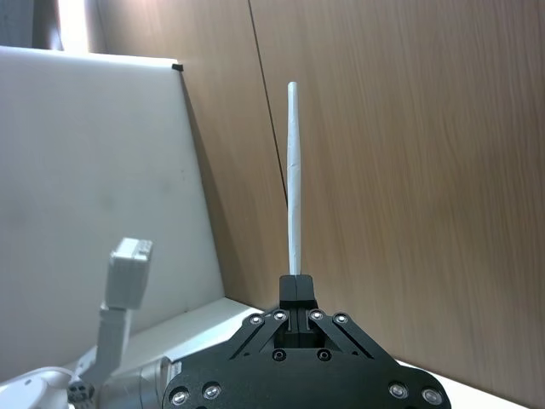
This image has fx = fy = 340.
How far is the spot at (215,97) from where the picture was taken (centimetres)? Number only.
81.8

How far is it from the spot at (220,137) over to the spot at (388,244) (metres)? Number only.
0.509

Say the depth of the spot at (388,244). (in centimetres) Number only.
51.2

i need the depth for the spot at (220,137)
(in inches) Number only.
33.1

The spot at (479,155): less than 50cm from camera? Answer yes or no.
yes

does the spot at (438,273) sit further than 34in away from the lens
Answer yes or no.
no

